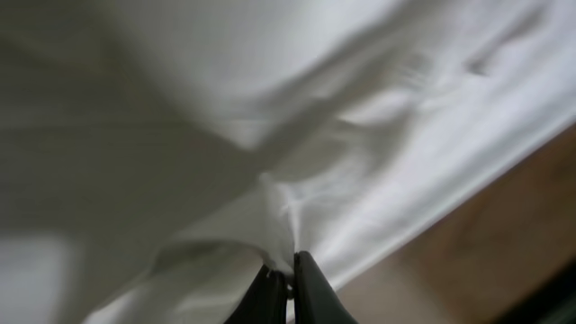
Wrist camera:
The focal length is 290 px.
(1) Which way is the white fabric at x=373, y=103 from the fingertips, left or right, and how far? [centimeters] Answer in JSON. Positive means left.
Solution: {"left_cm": -3.6}
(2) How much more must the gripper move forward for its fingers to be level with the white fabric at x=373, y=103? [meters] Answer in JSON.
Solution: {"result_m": 0.053}
